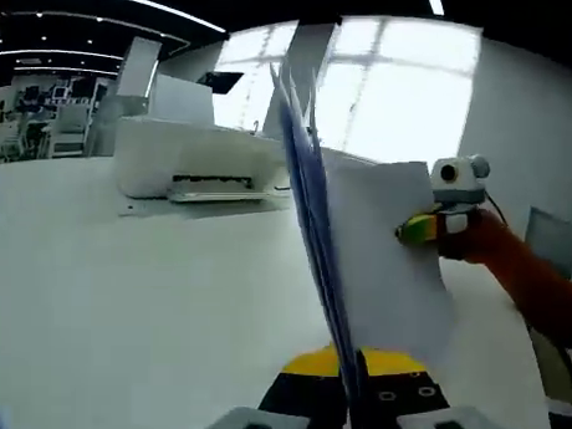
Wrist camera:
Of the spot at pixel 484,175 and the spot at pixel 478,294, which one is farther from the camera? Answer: spot at pixel 478,294
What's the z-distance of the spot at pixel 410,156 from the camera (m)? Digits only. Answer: 2.24
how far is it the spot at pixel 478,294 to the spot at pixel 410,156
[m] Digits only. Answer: 2.21
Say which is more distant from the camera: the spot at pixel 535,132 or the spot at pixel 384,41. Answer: spot at pixel 384,41
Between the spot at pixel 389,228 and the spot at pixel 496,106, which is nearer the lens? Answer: spot at pixel 389,228
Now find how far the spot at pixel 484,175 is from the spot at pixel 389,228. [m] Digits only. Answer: 0.18
